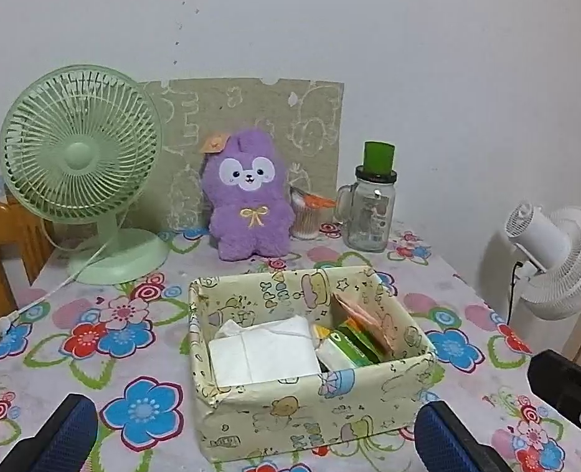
how far is it pixel (257, 195) to pixel (198, 286)
Use metres. Number only.
0.268
Give me the depth of pixel (550, 301). Use metres. Number only.
0.710
Work out how far pixel (83, 410) is from the camera's viewpoint. Use metres. Number only.
0.089
What is the true 3D distance from pixel (550, 301) to pixel (207, 13), in metres? Number only.
0.895
Range to pixel (257, 195), in metres? Number only.
0.607
Taking depth into account, what's the distance between pixel (451, 201) and pixel (83, 410), in metres? Number only.
0.875
From this vantage point, how far off is pixel (207, 13), in metres? Number only.
0.570
